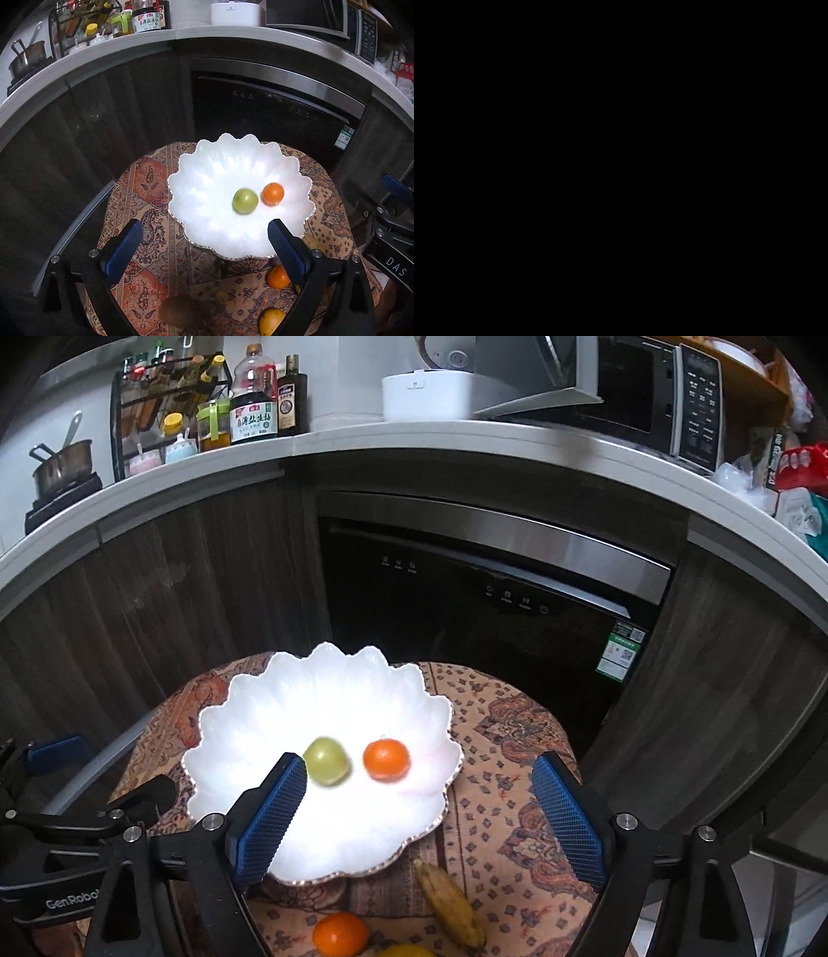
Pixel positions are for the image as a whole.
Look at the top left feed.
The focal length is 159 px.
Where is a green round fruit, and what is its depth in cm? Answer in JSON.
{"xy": [245, 201], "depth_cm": 28.9}
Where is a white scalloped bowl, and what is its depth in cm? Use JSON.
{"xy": [207, 180], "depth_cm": 35.4}
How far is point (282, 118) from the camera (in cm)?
44.4
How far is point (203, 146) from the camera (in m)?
0.36
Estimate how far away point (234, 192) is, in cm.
34.4
